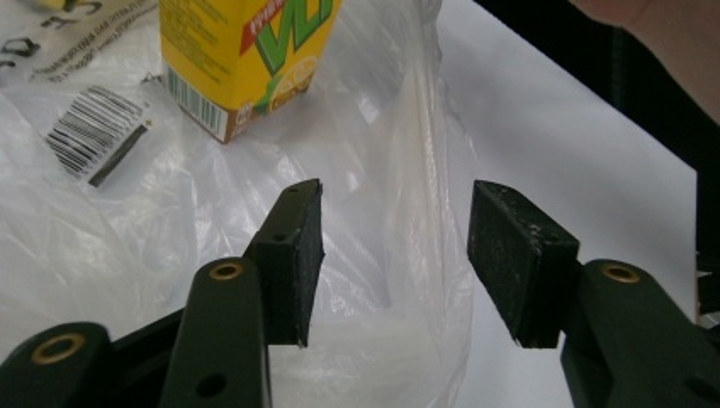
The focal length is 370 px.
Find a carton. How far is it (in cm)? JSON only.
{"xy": [247, 51], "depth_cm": 13.4}
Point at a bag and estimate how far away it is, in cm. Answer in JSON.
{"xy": [128, 238], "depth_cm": 14.0}
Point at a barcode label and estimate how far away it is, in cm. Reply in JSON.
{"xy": [94, 131], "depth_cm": 14.8}
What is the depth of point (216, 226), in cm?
15.5
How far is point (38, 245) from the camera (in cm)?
12.8
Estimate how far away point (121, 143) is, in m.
0.149
